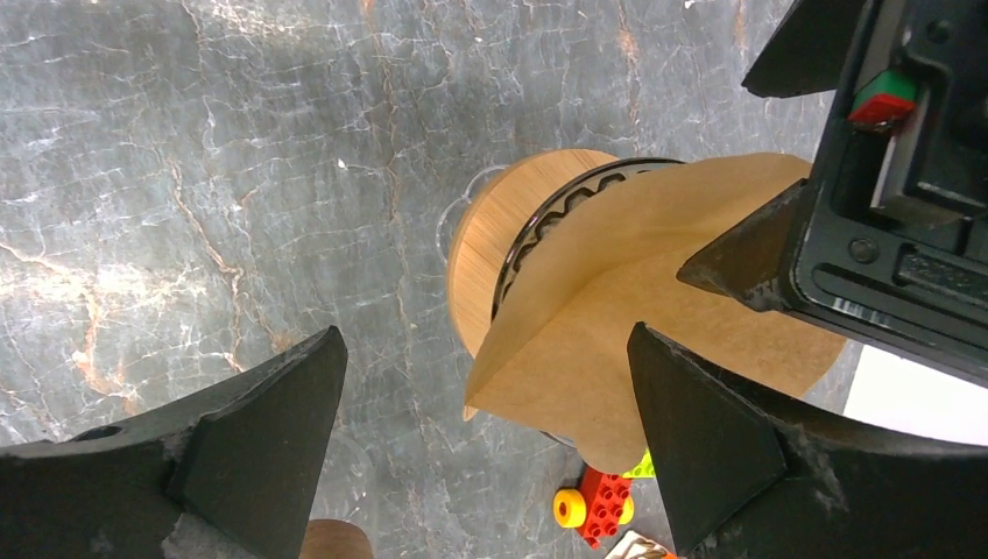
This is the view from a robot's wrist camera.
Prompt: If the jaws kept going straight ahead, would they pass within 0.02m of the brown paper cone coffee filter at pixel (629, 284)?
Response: No.

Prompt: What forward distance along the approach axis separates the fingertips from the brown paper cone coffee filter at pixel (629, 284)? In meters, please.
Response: 0.019

